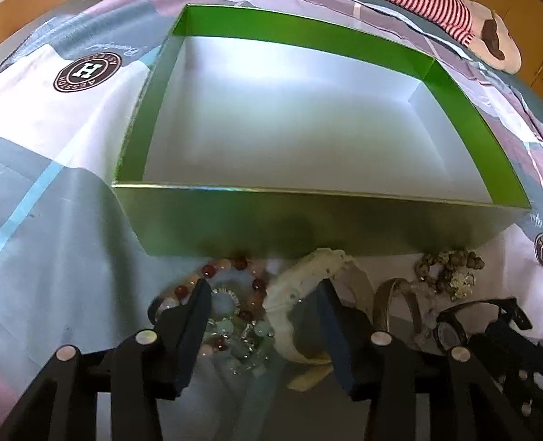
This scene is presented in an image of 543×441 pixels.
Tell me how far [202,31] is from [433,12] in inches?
37.66

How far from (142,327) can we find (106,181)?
9.6 centimetres

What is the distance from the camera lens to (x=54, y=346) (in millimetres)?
110

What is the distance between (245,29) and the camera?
0.21m

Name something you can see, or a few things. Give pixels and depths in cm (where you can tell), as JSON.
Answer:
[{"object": "metal bangle", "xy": [393, 294]}, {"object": "black watch", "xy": [450, 332], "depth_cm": 16.5}, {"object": "white watch", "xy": [299, 284], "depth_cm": 12.7}, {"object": "green box", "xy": [307, 221], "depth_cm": 12.7}]

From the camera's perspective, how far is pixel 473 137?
0.680ft

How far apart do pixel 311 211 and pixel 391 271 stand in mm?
100

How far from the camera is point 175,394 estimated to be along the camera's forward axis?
0.206 feet

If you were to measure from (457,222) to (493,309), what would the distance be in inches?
4.70

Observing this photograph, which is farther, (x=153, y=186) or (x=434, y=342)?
(x=434, y=342)

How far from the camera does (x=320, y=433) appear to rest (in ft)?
0.40

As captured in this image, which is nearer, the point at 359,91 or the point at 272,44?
the point at 272,44

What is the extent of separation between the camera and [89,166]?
16.0cm

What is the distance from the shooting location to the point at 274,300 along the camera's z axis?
0.13m

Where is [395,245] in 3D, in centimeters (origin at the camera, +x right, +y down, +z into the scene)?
(8.1, 1.6, 16.8)

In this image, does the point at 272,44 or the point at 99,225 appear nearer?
the point at 99,225

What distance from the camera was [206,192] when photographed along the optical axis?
9.9 centimetres

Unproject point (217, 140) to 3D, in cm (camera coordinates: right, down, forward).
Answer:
(-4.0, -6.1, 20.4)
